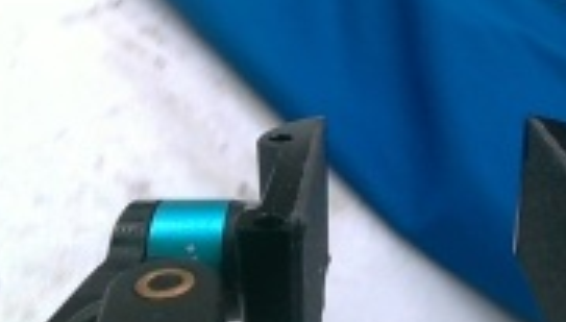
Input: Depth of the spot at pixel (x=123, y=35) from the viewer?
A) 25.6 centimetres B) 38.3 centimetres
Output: A) 25.6 centimetres
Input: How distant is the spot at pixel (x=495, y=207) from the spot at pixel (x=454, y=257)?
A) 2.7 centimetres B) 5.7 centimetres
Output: A) 2.7 centimetres
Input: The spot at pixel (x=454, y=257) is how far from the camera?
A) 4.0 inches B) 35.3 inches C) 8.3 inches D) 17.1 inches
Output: C) 8.3 inches
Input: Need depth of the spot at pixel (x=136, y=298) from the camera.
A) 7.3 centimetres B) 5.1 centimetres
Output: A) 7.3 centimetres
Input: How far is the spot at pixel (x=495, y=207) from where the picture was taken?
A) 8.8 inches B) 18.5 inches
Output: A) 8.8 inches
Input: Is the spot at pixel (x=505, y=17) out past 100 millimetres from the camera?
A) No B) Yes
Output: B) Yes
